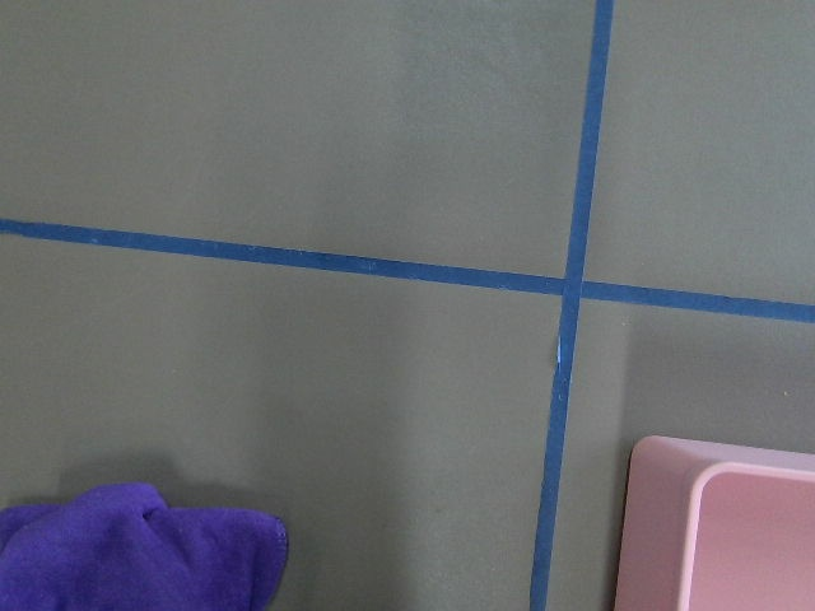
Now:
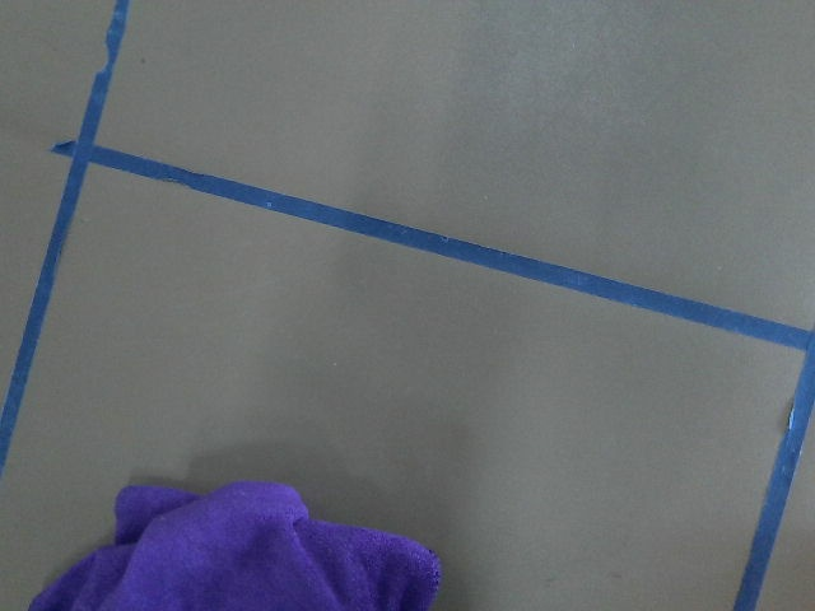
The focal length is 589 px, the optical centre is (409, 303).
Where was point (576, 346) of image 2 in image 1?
[375, 322]
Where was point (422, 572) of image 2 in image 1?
[267, 536]
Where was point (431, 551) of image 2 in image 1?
[275, 518]
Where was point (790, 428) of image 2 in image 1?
[559, 362]
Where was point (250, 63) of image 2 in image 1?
[60, 118]
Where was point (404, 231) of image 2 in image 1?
[216, 245]
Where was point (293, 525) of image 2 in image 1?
[144, 513]
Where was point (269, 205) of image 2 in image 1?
[95, 241]
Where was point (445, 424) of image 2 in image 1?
[276, 407]
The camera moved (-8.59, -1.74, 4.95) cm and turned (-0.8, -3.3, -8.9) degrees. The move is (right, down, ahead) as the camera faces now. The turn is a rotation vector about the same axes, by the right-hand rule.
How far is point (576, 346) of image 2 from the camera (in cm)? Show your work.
Same point in image 1: (375, 322)
Lens distortion: small
Corrected for the turn = (375, 322) rotated by (0.8, 3.3, 8.9) degrees = (407, 311)
Shift in x = 407 - 576 = -169 px
Pixels from centre = 407 - 409 = -2 px
Depth = (focal length × move right - pixels from centre × move ahead) / shift = (589 × (-8.59) - (-2) × 4.95) / (-169) = (-5059.51 - (-9.9)) / (-169) = -5049.61 / (-169) = 29.9 cm
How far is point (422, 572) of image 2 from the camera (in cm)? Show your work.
Same point in image 1: (267, 536)
Lens distortion: small
Corrected for the turn = (267, 536) rotated by (0.8, 3.3, 8.9) degrees = (270, 502)
Shift in x = 270 - 422 = -152 px
Pixels from centre = 270 - 409 = -139 px
Depth = (focal length × move right - pixels from centre × move ahead) / shift = (589 × (-8.59) - (-139) × 4.95) / (-152) = (-5059.51 - (-688.05)) / (-152) = -4371.46 / (-152) = 28.8 cm
